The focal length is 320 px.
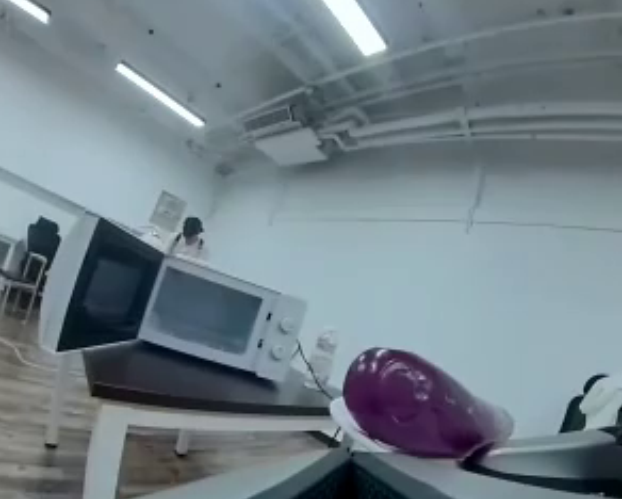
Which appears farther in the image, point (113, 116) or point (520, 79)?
point (113, 116)

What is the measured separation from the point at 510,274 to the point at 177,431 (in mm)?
2554

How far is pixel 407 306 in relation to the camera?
2500 millimetres

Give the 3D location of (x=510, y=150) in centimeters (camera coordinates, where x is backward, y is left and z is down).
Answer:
(-245.0, -170.5, -91.3)

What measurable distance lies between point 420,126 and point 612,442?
284.3cm

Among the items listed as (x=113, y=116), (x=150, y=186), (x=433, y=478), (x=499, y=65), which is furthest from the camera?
(x=150, y=186)

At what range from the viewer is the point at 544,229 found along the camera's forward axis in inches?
78.98

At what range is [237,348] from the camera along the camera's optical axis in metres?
0.869

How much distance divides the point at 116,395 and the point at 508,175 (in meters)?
2.867

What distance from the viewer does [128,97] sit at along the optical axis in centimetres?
422.8

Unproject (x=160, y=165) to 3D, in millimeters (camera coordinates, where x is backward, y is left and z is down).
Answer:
(-4751, 2282, -1291)

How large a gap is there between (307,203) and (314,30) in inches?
73.23

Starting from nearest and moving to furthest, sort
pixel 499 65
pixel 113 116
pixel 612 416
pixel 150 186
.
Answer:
pixel 612 416 → pixel 499 65 → pixel 113 116 → pixel 150 186

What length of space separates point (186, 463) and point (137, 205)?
396.5 centimetres

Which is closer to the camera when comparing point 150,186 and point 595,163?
point 595,163

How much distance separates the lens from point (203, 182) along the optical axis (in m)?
5.285

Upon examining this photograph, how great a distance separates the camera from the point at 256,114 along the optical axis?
3674 millimetres

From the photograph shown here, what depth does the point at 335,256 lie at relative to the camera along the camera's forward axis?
3.234 meters

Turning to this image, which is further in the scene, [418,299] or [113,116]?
[113,116]

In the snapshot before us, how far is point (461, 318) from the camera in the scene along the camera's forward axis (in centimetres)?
216.2

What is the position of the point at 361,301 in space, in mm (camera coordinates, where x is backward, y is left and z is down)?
(-2817, -444, 467)

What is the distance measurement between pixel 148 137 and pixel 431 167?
4.007 m

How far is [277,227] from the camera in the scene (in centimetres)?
405.7
